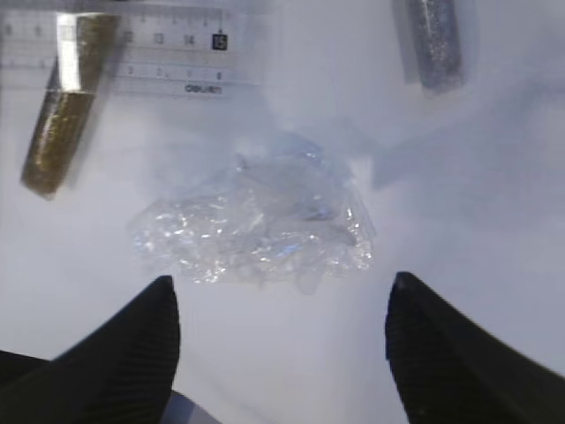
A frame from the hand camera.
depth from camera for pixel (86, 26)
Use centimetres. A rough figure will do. Close to 15 cm.
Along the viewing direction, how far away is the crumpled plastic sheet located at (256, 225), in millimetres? I'd say 181 mm.
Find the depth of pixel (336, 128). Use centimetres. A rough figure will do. I'd estimate 16 cm.
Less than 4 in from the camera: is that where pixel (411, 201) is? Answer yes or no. No.
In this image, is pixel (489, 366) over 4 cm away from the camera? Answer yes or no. Yes.
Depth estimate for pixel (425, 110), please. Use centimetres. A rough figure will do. The camera is 16 cm from pixel (425, 110).
